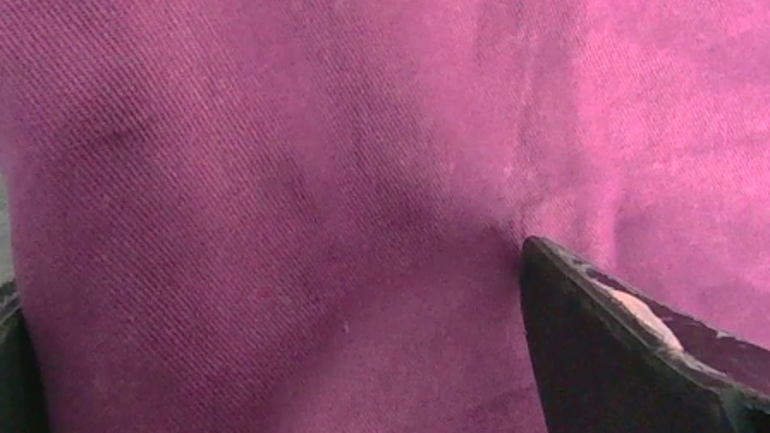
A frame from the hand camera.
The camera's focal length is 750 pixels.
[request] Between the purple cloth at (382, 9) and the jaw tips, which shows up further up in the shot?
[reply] the purple cloth at (382, 9)
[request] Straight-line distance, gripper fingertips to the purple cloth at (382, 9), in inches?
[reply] 2.0
